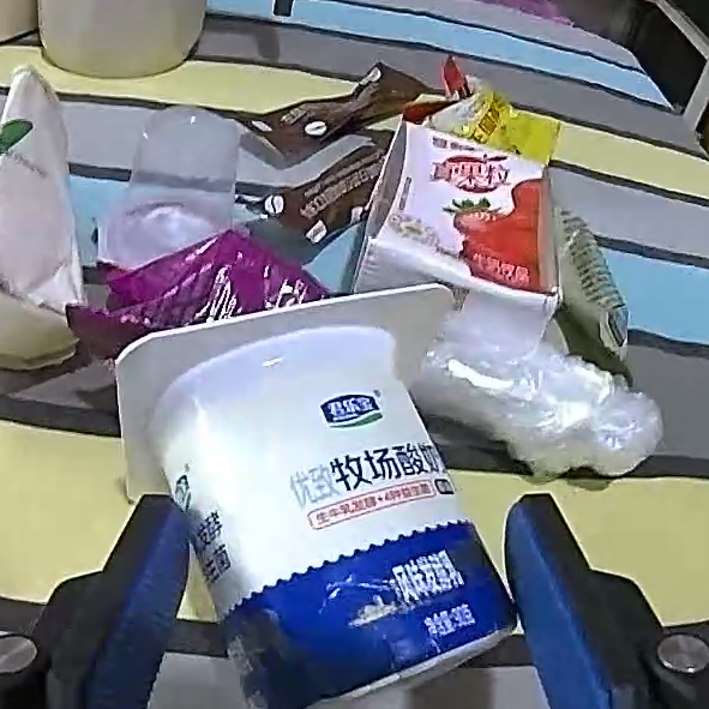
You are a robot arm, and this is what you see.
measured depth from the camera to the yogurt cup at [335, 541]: 10.6 centimetres
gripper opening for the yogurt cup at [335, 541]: 4.3 centimetres
